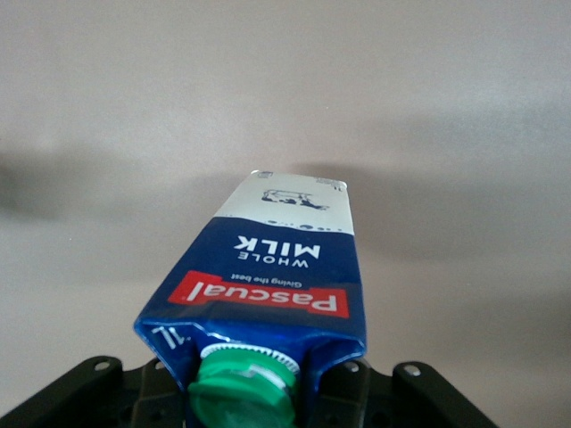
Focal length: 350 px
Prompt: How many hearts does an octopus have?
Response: An octopus has three hearts.

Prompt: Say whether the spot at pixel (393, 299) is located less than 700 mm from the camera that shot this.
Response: Yes

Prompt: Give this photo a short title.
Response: Pascual milk carton in a gripper

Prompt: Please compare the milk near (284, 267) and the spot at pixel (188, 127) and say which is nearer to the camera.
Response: The milk near (284, 267)

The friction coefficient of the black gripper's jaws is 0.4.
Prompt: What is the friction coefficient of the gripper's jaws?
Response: The friction coefficient of the gripper's jaws is 0.4.

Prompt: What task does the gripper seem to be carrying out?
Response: Gripping a milk carton

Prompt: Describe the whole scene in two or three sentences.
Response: A blue and white carton of Pascual whole milk with a green cap sits between the black jaws of a gripper, with its label appearing upside down. Behind it is a plain, pale grey-beige surface with soft shadows and reflections.

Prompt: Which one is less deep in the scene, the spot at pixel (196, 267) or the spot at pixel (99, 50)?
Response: The spot at pixel (196, 267)

